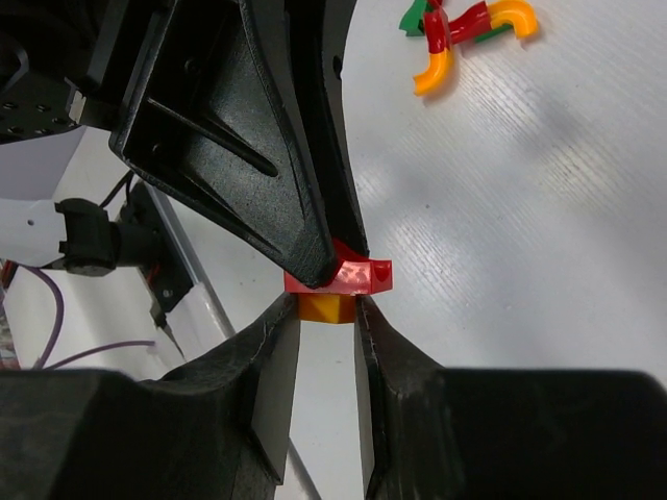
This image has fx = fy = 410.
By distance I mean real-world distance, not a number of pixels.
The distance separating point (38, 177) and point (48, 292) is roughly 8.9 inches.
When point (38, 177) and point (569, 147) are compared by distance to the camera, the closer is point (569, 147).
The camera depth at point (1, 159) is 27.0 inches.
